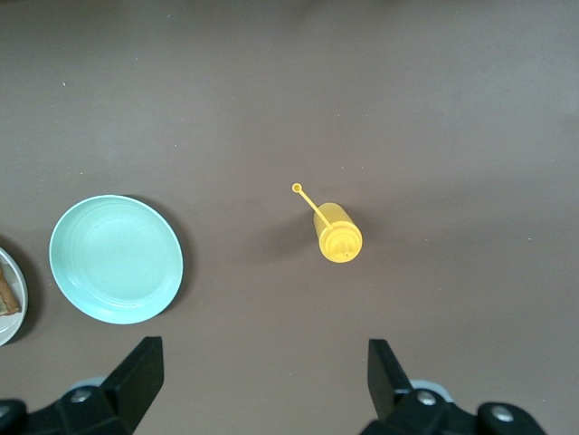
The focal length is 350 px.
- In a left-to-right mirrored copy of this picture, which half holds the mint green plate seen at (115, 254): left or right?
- right
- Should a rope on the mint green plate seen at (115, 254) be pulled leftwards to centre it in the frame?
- no
